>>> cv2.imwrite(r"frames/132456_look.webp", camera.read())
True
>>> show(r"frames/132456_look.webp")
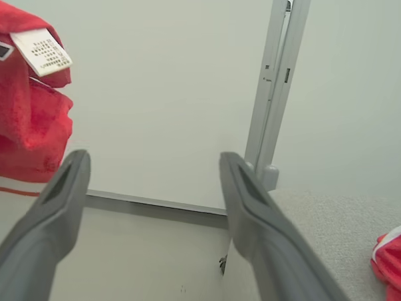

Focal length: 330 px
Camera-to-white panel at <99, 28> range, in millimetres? About 792 mm
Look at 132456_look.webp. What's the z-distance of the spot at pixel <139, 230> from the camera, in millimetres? About 953 mm
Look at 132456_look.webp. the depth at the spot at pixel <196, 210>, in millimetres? About 990 mm
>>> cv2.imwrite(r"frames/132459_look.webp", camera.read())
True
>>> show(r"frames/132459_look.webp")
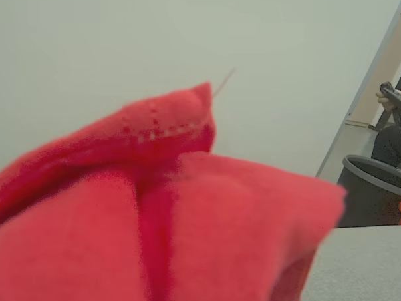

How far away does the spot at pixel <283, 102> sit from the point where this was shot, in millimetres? About 865 mm
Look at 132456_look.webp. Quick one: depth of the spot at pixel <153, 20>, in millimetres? About 789 mm
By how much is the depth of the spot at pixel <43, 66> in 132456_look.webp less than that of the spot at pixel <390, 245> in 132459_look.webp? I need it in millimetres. 428 mm
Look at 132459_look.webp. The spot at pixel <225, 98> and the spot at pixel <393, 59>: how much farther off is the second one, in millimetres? About 2973 mm
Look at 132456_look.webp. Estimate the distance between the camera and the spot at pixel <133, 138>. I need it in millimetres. About 908 mm
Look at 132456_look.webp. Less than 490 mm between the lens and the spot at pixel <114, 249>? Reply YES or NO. NO
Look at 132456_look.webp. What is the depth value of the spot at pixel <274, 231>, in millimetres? About 82 mm
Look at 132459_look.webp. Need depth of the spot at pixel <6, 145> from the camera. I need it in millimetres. About 561 mm
